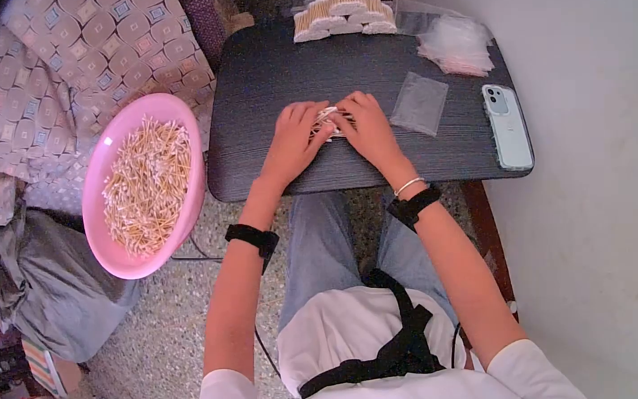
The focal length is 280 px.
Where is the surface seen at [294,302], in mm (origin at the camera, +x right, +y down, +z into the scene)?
(-50, 192, 494)

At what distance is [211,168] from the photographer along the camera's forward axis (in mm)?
503

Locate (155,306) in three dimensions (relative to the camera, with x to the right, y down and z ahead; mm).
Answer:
(-681, 400, 903)

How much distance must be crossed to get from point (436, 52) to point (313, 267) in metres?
0.479

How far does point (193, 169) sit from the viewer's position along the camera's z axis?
1.325 ft

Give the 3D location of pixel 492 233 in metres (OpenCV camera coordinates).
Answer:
(0.540, 0.102, 0.731)

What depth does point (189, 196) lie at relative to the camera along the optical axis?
1.297 ft

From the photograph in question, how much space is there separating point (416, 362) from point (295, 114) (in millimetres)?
399

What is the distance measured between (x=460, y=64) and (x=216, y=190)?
51.4 centimetres

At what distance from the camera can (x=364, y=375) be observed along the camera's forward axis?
1.049 ft

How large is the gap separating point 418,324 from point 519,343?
186mm

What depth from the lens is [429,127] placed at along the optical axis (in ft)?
1.341

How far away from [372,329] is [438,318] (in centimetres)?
11.4

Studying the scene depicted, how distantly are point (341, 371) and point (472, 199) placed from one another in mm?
702

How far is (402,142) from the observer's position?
0.410m

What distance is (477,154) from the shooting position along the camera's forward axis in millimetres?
389

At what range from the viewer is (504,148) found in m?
0.384

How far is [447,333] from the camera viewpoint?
0.375 m
